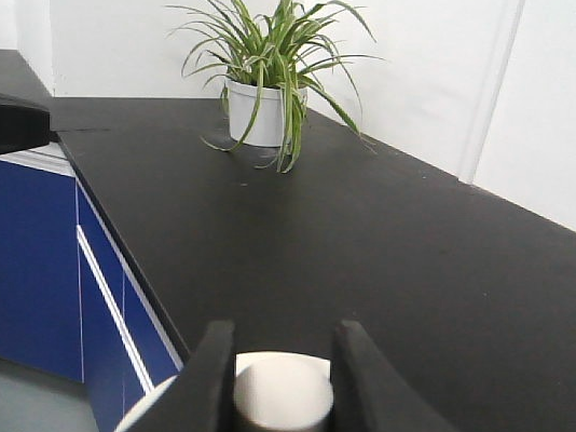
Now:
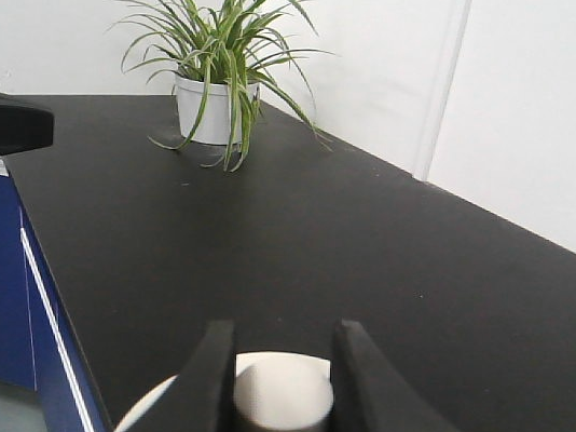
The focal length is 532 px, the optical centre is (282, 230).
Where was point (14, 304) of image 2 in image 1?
[67, 298]
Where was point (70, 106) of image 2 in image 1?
[122, 108]
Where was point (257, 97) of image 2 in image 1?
[304, 101]
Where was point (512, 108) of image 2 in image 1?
[564, 114]
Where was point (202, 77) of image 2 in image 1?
[254, 81]
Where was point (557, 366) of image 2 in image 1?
out of view
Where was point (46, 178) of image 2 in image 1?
[113, 177]
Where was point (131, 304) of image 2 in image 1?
[213, 296]
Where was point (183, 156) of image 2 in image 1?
[236, 157]
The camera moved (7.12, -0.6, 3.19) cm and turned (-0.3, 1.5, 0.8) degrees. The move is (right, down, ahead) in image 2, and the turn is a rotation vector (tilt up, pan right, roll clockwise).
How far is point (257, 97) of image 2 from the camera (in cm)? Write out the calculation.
Match in image 1: (304, 101)
Lens distortion: small
Without the rotation = (304, 101) rotated by (0.3, -1.5, -0.8) degrees = (288, 98)
Shift in x = 288 − 257 = 31 px
Pixels from centre = 288 − 282 = 6 px
Depth = (focal length × move right − pixels from centre × move ahead) ÷ shift = (532 × 7.12 − 6 × 3.19) ÷ 31 = (3787.84 − 19.14) ÷ 31 = 3768.7 ÷ 31 = 121.6 cm
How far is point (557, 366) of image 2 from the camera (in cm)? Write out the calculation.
Match in image 1: out of view, so can't triangulate
Depth ≈ 57.8 cm
